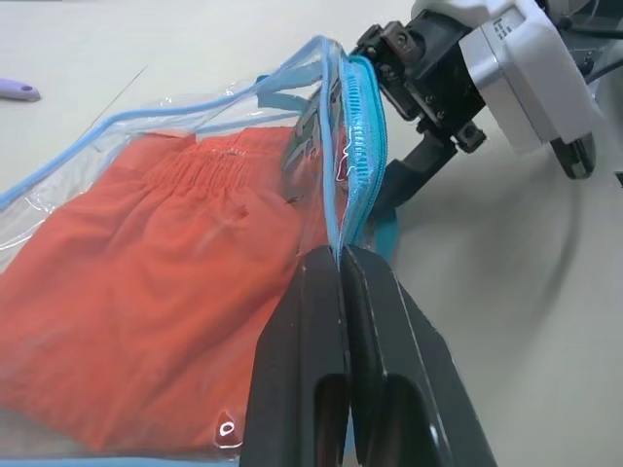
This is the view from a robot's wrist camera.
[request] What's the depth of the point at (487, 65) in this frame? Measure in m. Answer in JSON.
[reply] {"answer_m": 0.139}
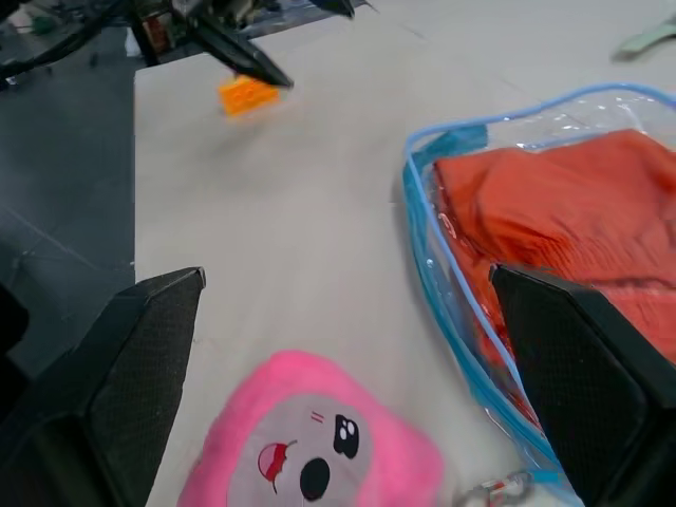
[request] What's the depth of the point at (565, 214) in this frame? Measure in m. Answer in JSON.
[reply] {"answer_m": 0.239}
